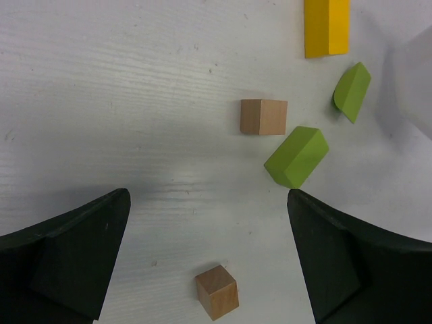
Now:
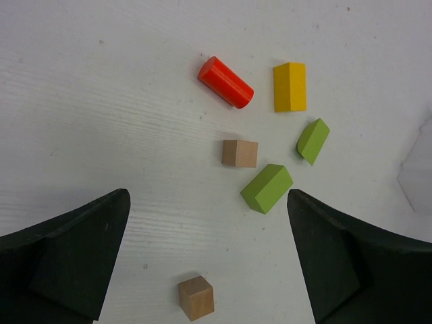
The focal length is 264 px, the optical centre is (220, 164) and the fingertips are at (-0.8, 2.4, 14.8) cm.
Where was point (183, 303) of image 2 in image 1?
[202, 299]
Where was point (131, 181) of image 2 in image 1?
[125, 163]
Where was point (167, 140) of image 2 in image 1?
[167, 105]
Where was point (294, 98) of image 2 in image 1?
[333, 37]
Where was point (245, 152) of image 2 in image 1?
[271, 115]
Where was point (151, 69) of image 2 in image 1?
[134, 1]
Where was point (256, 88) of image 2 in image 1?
[282, 24]
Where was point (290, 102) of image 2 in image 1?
[328, 44]
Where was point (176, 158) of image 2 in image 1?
[181, 129]
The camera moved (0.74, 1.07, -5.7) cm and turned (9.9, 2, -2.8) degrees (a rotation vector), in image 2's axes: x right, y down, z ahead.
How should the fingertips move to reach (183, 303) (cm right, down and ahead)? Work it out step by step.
Match in image 1: (202, 299)
Lens distortion: small
Without the rotation = (202, 299) rotated by (-9.9, -2, 2.8) degrees = (182, 362)
Disparity in y = 362 - 303 = 59 px
Pixels from centre = 362 - 164 = 198 px
Depth = (focal length * move down - pixels from centre * move ahead) / disparity = (264 * 1.07 - 198 * (-5.7)) / 59 = (282.48 - (-1128.6)) / 59 = 1411.08 / 59 = 23.9 cm
Right of the camera = (x - centre x) * depth / focal length = (183 - 220) * 23.9 / 264 = -3.3 cm
Down from the camera = (y - centre y) * depth / focal length = (303 - 164) * 23.9 / 264 = 12.6 cm
From the fingertips = (right, down, depth) - fingertips = (-3.3, 12.6, 23.9) - (-0.8, 2.4, 14.8) = (-2.5, 10.2, 9.1) cm
Between the fingers? no
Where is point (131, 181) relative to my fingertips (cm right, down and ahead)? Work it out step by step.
Match in image 1: (125, 163)
Lens distortion: small
Without the rotation = (125, 163) rotated by (-9.9, -2, 2.8) degrees = (112, 204)
Disparity in y = 204 - 181 = 23 px
Pixels from centre = 204 - 164 = 40 px
Depth = (focal length * move down - pixels from centre * move ahead) / disparity = (264 * 1.07 - 40 * (-5.7)) / 23 = (282.48 - (-228)) / 23 = 510.48 / 23 = 22.2 cm
Right of the camera = (x - centre x) * depth / focal length = (131 - 220) * 22.2 / 264 = -7.5 cm
Down from the camera = (y - centre y) * depth / focal length = (181 - 164) * 22.2 / 264 = 1.4 cm
From the fingertips = (right, down, depth) - fingertips = (-7.5, 1.4, 22.2) - (-0.8, 2.4, 14.8) = (-6.7, -1.0, 7.4) cm
Between the fingers? no
